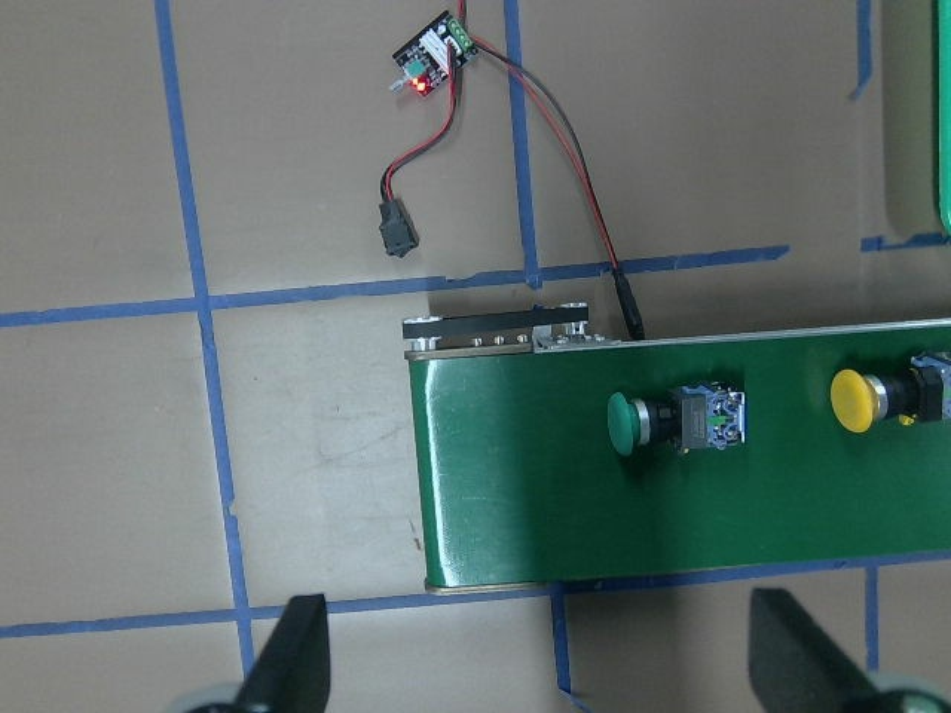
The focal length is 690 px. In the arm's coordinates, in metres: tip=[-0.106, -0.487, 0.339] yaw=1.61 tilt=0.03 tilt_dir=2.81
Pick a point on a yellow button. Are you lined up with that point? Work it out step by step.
Yellow button: at (853, 397)
Spot straight below the gripper: (497, 414)
Error right in the image ≈ 0.215 m
Error up in the image ≈ 0.011 m
Image right, in the arm's axes = (cos(yaw), sin(yaw)) = (cos(1.61), sin(1.61)) = (-0.039, 0.999)
Image up, in the arm's axes = (-sin(yaw), cos(yaw)) = (-0.999, -0.039)
Move = error right · image right + error up · image up = 0.215 · (-0.039, 0.999) + 0.011 · (-0.999, -0.039) = (-0.019, 0.214) m
Goal = tip + move = (-0.106, -0.487) + (-0.019, 0.214) = (-0.125, -0.273) m
Distance to move = √((-0.019)² + 0.214²) = 0.215 m
Lined up (within 0.02 m)? 0.215 ≥ 0.02, so no
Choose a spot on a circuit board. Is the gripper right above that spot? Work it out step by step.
Circuit board: at (421, 58)
Spot straight below the gripper: (497, 414)
Error right in the image ≈ -0.047 m
Error up in the image ≈ 0.239 m
Image right, in the arm's axes = (cos(yaw), sin(yaw)) = (cos(1.61), sin(1.61)) = (-0.039, 0.999)
Image up, in the arm's axes = (-sin(yaw), cos(yaw)) = (-0.999, -0.039)
Move = error right · image right + error up · image up = -0.047 · (-0.039, 0.999) + 0.239 · (-0.999, -0.039) = (-0.237, -0.056) m
Goal = tip + move = (-0.106, -0.487) + (-0.237, -0.056) = (-0.343, -0.543) m
Distance to move = √((-0.237)² + (-0.056)²) = 0.244 m
Lined up (within 0.02 m)? 0.244 ≥ 0.02, so no
